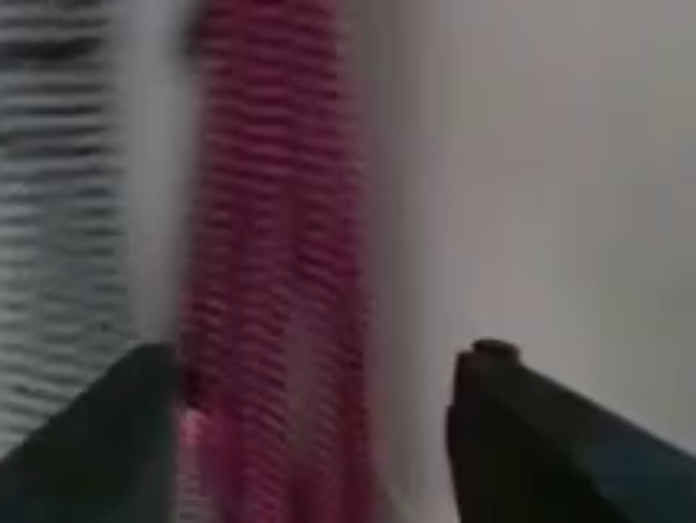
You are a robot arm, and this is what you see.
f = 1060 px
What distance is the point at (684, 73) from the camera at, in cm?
Maybe 17.7 cm.

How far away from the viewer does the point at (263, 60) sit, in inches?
Looks like 5.3 in.

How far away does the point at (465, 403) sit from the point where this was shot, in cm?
I'd estimate 10.1 cm.

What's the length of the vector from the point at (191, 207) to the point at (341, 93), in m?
Close to 0.025 m.

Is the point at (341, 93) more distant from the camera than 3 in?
yes

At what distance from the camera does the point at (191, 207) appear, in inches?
5.6 in or so.

